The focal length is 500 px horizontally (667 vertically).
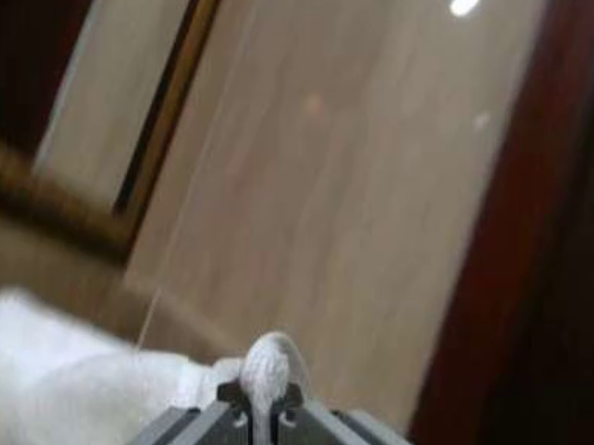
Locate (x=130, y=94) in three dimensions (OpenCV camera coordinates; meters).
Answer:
(-0.266, -0.155, 0.775)

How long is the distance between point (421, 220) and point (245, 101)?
0.282 m

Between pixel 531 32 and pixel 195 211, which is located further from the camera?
pixel 195 211

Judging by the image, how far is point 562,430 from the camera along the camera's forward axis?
580 millimetres

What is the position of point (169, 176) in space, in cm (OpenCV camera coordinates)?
(-17.6, -4.8, 67.2)

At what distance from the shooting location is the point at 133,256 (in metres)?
0.626

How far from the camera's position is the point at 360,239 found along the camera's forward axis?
0.609 metres

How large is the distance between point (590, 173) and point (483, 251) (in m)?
0.185

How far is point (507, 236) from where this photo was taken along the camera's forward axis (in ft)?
1.773

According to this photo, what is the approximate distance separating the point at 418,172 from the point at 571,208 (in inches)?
7.23

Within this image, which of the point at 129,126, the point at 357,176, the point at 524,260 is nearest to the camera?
the point at 524,260

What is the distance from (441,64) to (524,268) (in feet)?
0.684

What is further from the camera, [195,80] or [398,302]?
[195,80]

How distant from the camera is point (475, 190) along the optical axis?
0.577 metres

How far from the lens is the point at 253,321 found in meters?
0.631

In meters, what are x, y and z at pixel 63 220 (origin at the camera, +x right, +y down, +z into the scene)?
(-0.239, -0.002, 0.487)

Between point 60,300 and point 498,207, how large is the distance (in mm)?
471

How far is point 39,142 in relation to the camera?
79.9 centimetres

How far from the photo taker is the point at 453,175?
589 millimetres

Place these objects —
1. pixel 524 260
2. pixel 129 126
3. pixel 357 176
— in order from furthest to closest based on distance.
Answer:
pixel 129 126, pixel 357 176, pixel 524 260

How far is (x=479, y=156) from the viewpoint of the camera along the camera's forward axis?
22.97 inches

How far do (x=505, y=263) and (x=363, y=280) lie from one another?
0.147 m

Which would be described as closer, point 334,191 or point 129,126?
point 334,191
